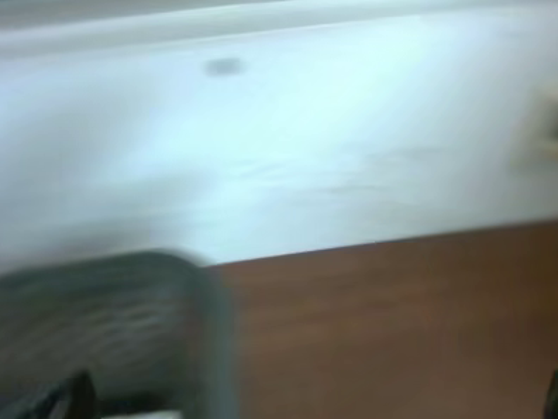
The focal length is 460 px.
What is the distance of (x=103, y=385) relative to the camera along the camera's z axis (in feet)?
1.67

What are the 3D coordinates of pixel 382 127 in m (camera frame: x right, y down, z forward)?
(0.115, -0.090, 0.498)

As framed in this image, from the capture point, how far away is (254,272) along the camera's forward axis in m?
0.68

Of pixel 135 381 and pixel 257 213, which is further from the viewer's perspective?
pixel 257 213

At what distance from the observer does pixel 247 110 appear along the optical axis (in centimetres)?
46.5

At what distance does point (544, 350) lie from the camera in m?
0.56

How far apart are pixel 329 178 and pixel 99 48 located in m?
0.28

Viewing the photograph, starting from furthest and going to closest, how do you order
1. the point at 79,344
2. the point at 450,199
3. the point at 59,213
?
1. the point at 450,199
2. the point at 59,213
3. the point at 79,344

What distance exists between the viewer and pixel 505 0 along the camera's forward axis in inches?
15.29

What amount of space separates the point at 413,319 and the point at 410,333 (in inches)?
0.82

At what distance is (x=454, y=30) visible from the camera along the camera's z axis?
1.344 ft

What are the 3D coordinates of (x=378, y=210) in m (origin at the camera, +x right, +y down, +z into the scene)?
(0.139, 0.002, 0.624)

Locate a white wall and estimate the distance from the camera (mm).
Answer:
(300, 140), 503 mm

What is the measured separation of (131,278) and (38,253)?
0.32 m

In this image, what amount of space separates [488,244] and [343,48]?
1.342ft

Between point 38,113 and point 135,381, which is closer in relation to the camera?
point 38,113

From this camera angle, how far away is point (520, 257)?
644mm

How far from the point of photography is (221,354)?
0.32 meters
